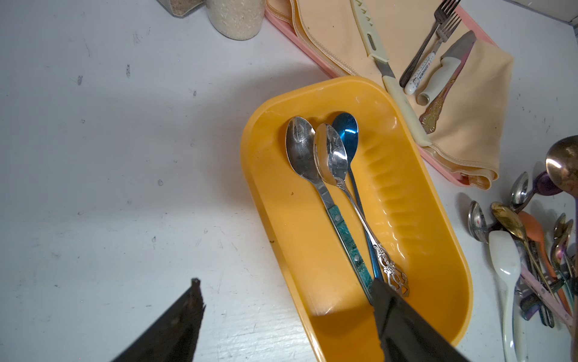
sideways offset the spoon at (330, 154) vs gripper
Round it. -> For the spoon at (330, 154): 4 cm right.
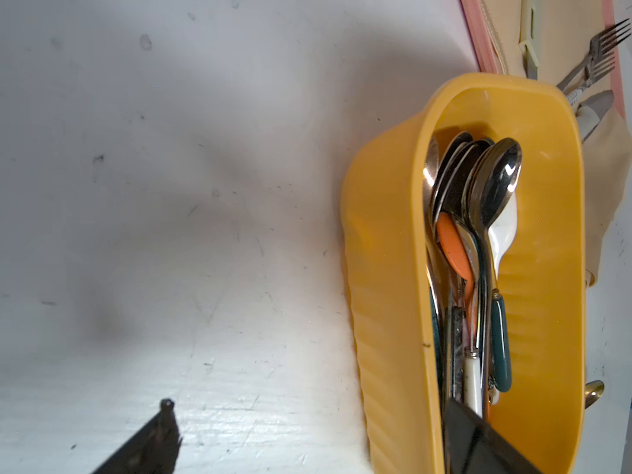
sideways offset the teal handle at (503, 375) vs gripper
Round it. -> For the teal handle at (503, 375): 15 cm right.
